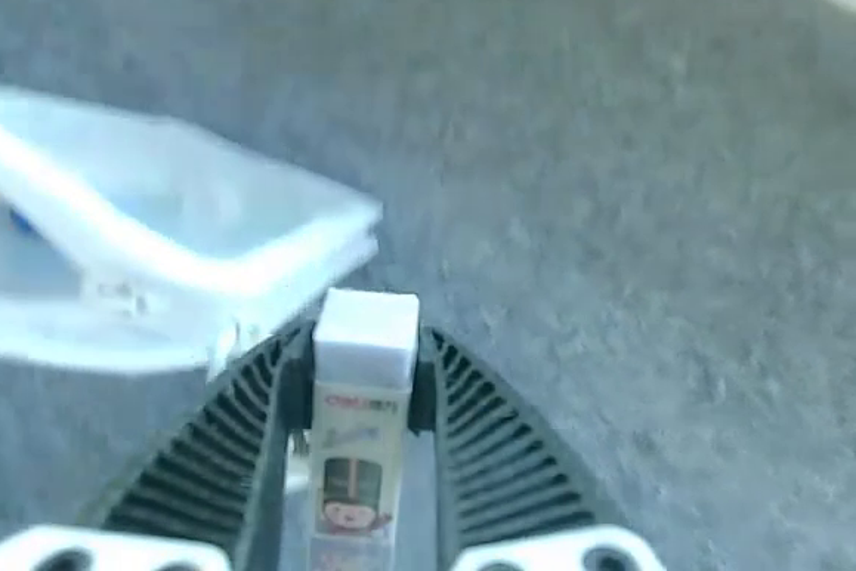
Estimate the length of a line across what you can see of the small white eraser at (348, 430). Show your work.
Physical size: about 1.7 cm
Edges: (311, 429), (404, 434)
Size in the image = sqrt((404 - 311)^2 + (434 - 429)^2) = 93 px
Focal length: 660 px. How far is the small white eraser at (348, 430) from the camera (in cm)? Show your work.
Depth = focal length * physical size / size in the image = 660 * 1.7 / 93 = 12.1 cm
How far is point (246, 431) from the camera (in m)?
0.099
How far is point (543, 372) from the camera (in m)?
0.301
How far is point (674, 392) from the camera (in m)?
0.296
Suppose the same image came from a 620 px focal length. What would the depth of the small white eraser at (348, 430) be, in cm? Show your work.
Depth = focal length * physical size / size in the image = 620 * 1.7 / 93 = 11.3 cm
